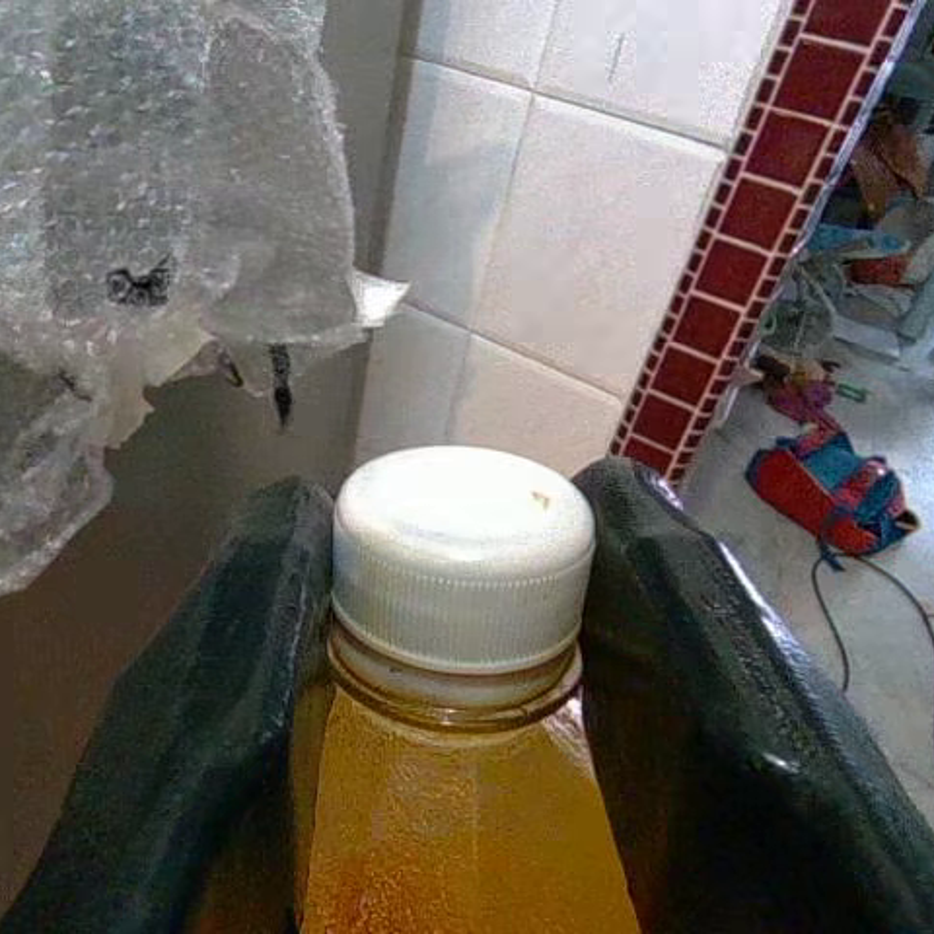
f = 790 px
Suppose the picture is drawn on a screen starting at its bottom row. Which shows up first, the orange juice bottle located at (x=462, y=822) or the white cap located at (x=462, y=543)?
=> the orange juice bottle
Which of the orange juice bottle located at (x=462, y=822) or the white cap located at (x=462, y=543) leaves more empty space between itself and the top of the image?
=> the orange juice bottle
